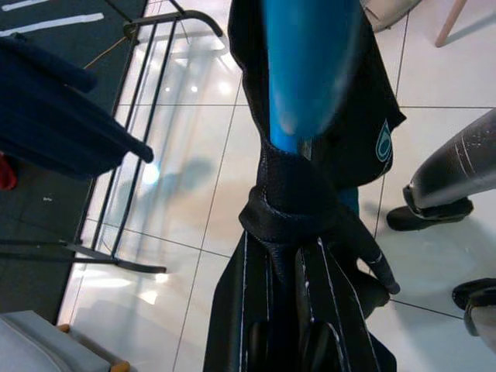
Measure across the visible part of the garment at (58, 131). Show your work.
Real span: about 29.5 cm
Edge pixels: (41, 166), (89, 73)
Apparent span = sqrt((89 - 41)^2 + (166 - 73)^2) = 105 px
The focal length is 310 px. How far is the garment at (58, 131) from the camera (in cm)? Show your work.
Depth = focal length * real span / apparent span = 310 * 29.5 / 105 = 87.1 cm
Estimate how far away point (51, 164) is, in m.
0.882
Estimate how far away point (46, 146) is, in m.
0.843
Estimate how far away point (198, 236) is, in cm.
108.8
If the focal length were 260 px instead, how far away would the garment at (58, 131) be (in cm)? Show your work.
Depth = focal length * real span / apparent span = 260 * 29.5 / 105 = 73.0 cm
